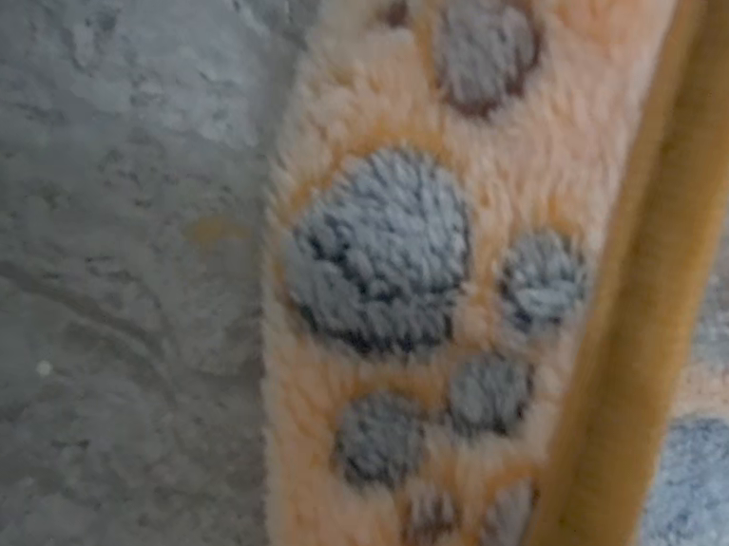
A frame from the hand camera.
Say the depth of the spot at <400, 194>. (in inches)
3.3
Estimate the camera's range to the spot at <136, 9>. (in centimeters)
10.4
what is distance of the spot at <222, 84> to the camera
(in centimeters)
10.4
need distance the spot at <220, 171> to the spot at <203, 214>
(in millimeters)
6
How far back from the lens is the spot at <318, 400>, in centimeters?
8.9
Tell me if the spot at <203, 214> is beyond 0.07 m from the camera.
yes
